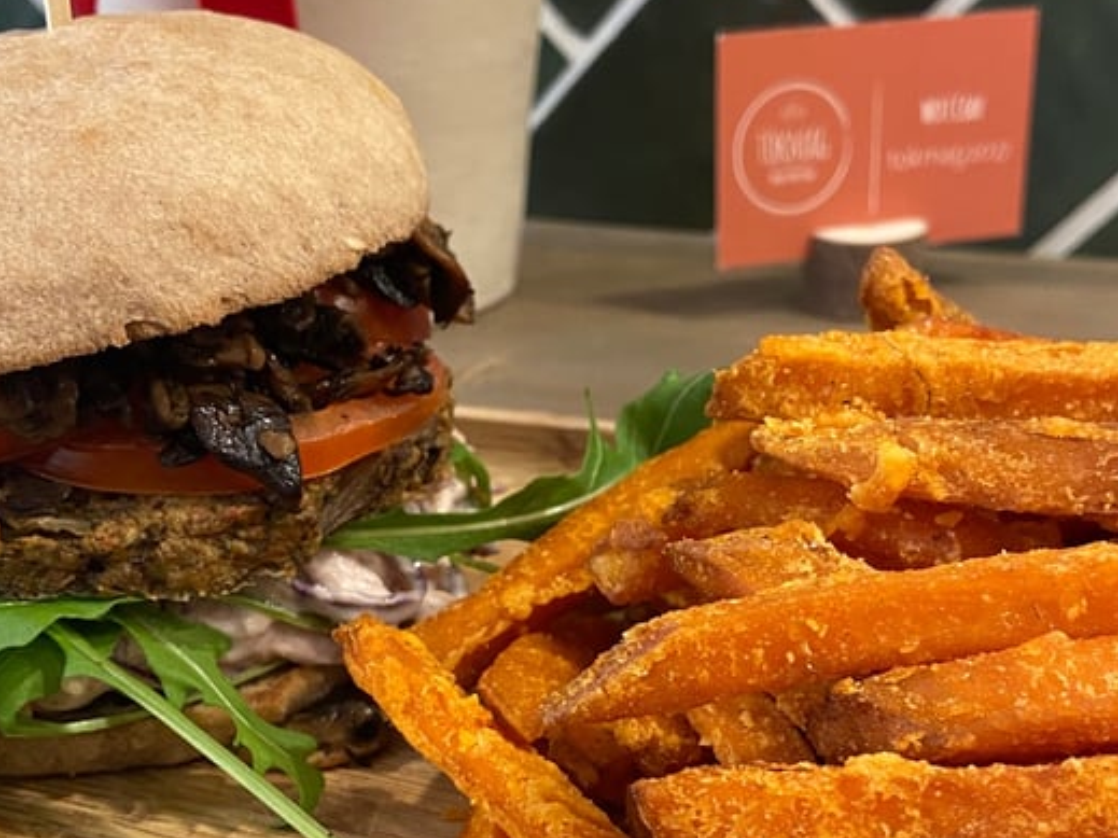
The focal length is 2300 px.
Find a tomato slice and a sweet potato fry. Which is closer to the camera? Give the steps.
Tomato slice: at (216, 477), depth ≈ 36.9 cm
Sweet potato fry: at (944, 378), depth ≈ 33.0 cm
Depths: 33.0 < 36.9
Answer: sweet potato fry
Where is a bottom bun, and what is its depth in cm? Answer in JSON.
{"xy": [158, 744], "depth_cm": 38.5}
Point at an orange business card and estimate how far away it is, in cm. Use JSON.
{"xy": [871, 130], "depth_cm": 60.8}
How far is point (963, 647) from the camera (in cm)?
29.8
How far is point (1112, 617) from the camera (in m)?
0.298
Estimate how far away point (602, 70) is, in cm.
71.3
